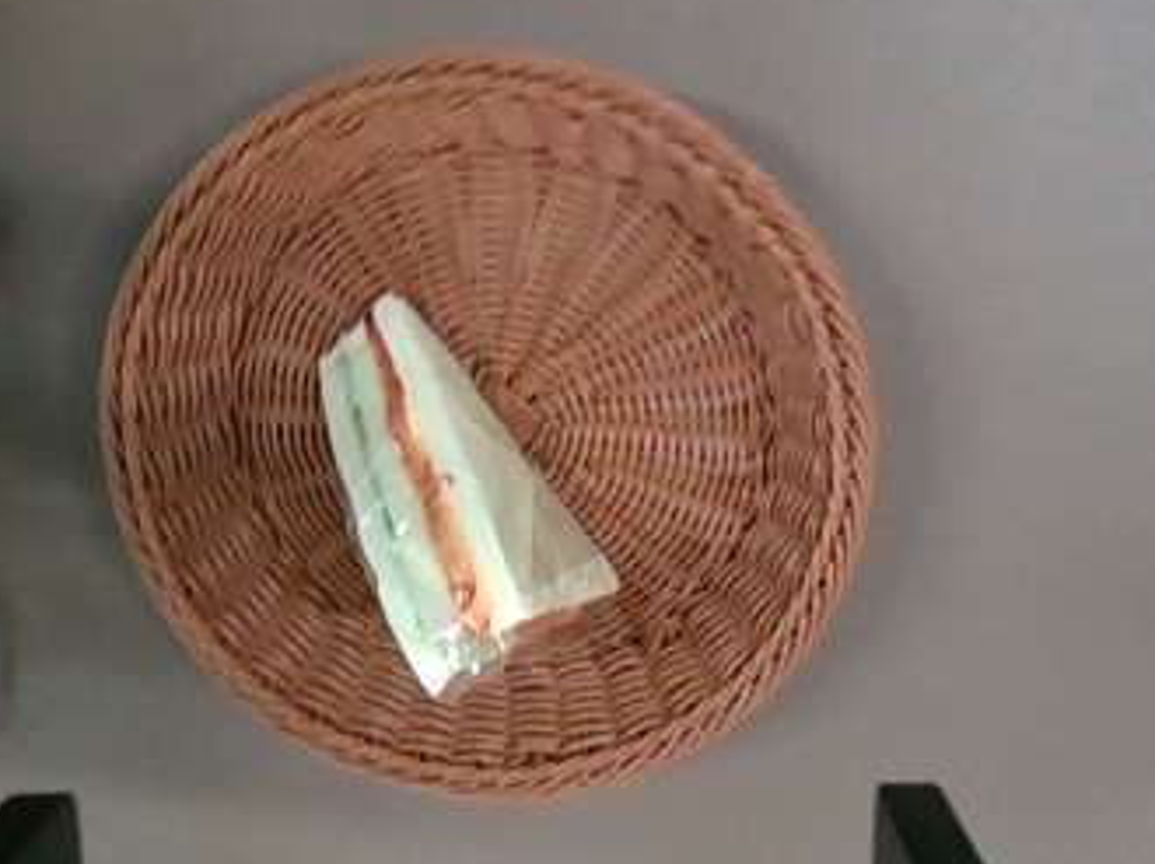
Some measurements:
In the wrist camera image, does the sandwich need to be moved right or left to be at the basket seen at column 715, row 253? Right.
The basket seen at column 715, row 253 narrower than 6.4 inches? No.
In the image, should the basket seen at column 715, row 253 move up or down to reach the sandwich? Down.
